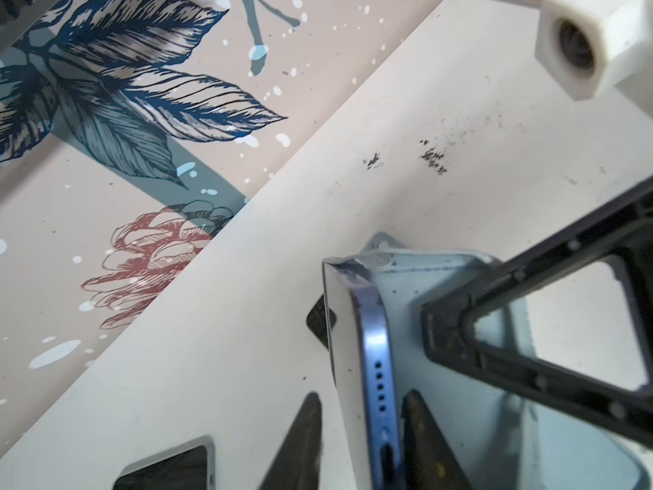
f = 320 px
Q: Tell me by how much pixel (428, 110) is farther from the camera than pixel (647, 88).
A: The depth of pixel (428, 110) exceeds that of pixel (647, 88) by 0.371 metres.
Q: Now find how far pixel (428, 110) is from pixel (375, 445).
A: A straight line from pixel (375, 445) to pixel (428, 110) would be 0.472 metres long.
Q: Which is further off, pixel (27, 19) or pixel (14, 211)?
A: Ranking pixel (27, 19) and pixel (14, 211) by depth, the farther comes out as pixel (14, 211).
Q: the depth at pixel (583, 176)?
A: Along the camera's viewing axis, pixel (583, 176) is 0.325 metres out.
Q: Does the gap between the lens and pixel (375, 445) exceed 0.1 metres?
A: no
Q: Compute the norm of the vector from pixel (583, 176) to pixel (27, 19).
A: The 3D distance between pixel (583, 176) and pixel (27, 19) comes to 0.507 metres.
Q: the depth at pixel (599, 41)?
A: The distance from the camera to pixel (599, 41) comes out to 0.084 metres.
